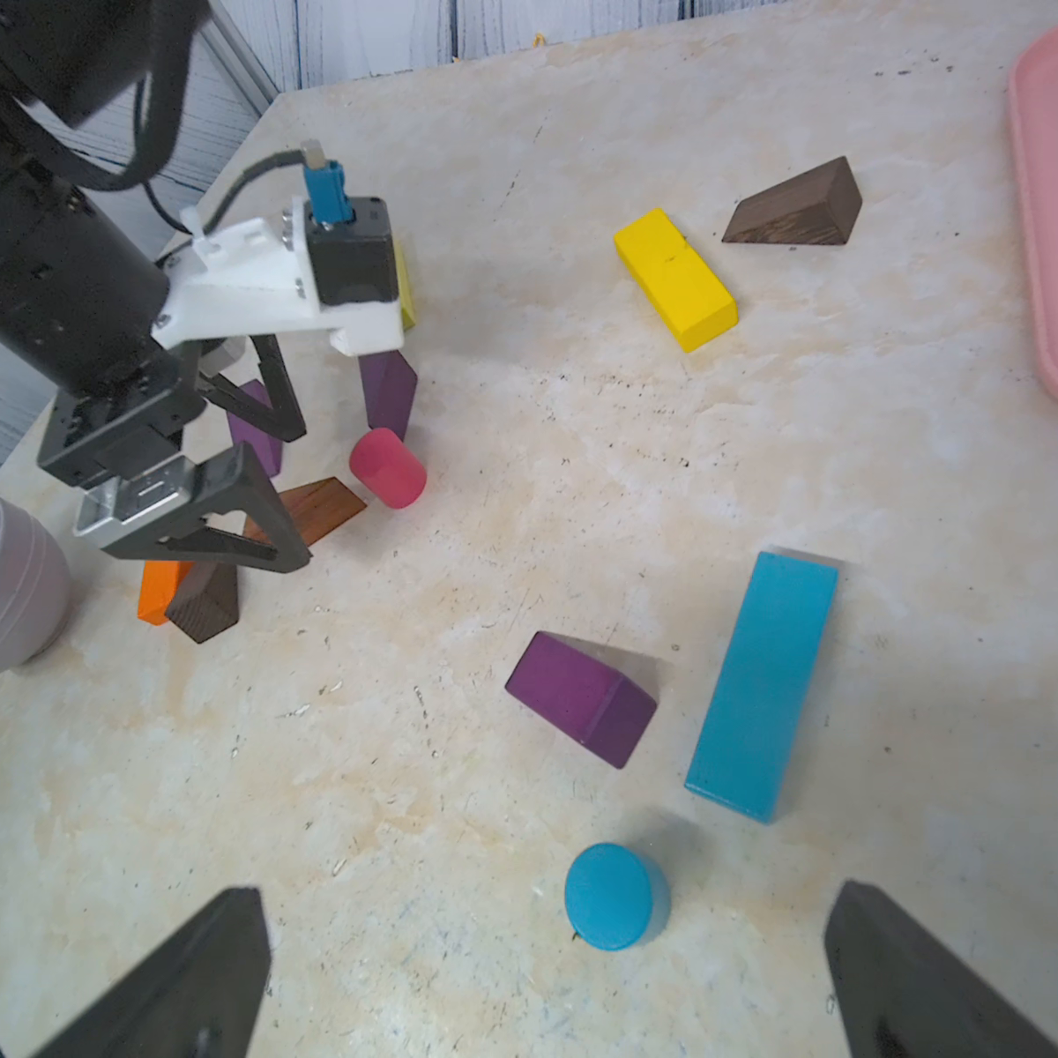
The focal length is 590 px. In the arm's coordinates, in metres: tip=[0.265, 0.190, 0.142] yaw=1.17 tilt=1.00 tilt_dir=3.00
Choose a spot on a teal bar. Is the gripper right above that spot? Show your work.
Teal bar: pixel (736, 773)
Spot straight below the gripper: (694, 902)
Offset right in the image ≈ 0.020 m
Offset up in the image ≈ 0.037 m
Image right, in the arm's axes = (cos(yaw), sin(yaw)) = (cos(1.17), sin(1.17)) = (0.390, 0.921)
Image up, in the arm's axes = (-sin(yaw), cos(yaw)) = (-0.921, 0.390)
Move = offset right × image right + offset up × image up = 0.020 × (0.390, 0.921) + 0.037 × (-0.921, 0.390) = (-0.026, 0.033) m
Goal = tip + move = (0.265, 0.190) + (-0.026, 0.033) = (0.239, 0.223) m
Distance to move = √((-0.026)² + 0.033²) = 0.042 m
Lined up (within 0.02 m)? 0.042 ≥ 0.02, so no
